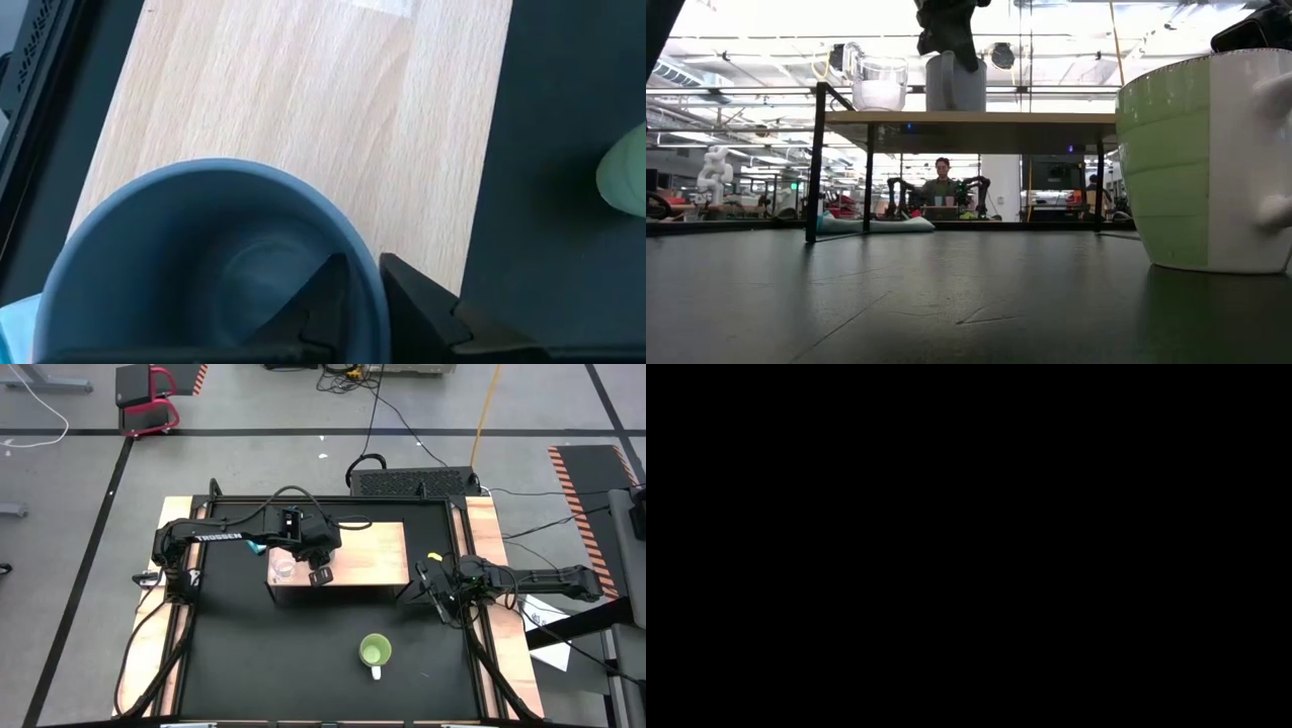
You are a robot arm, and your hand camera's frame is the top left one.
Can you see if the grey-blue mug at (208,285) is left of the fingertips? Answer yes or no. yes
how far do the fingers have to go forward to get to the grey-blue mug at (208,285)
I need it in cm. approximately 3.1 cm
